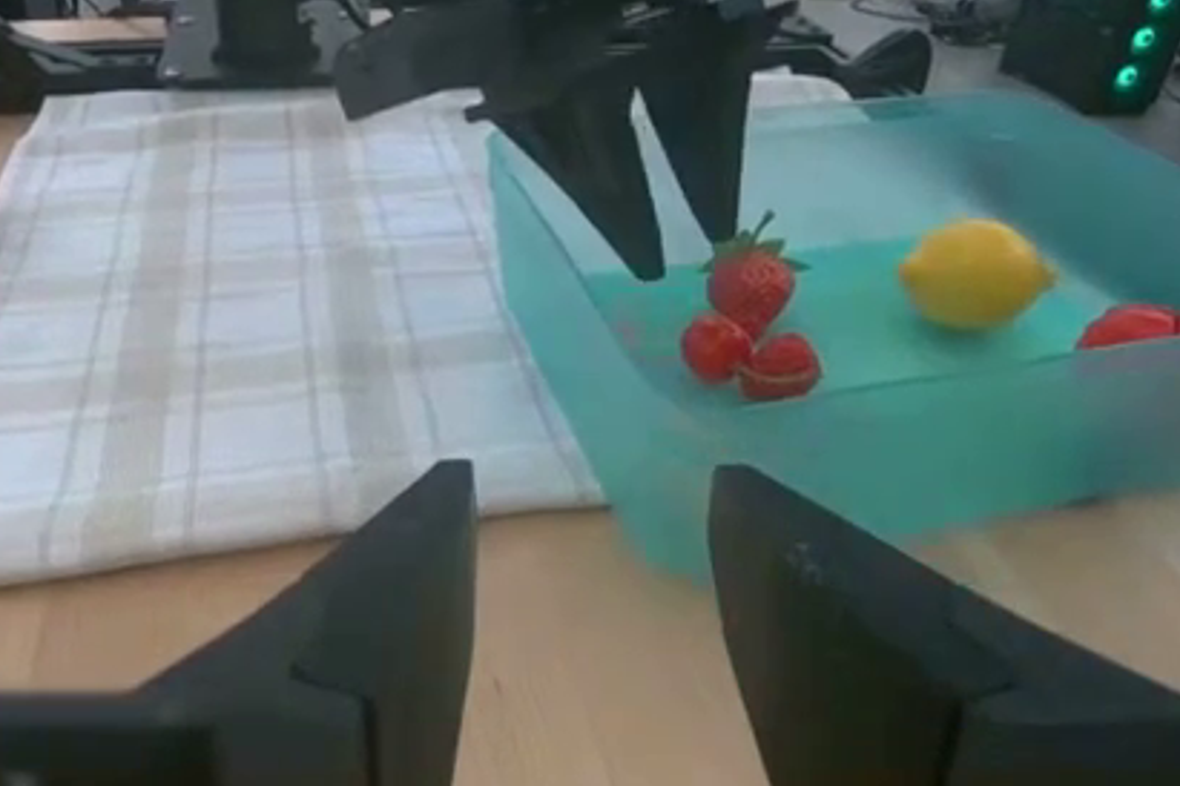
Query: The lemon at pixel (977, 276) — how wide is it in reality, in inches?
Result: 1.8 inches.
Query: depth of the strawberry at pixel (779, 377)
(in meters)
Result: 0.326 meters.
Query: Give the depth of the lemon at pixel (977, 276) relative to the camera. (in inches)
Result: 14.0 inches.
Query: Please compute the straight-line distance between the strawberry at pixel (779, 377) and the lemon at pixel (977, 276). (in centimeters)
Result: 9.8 centimeters.
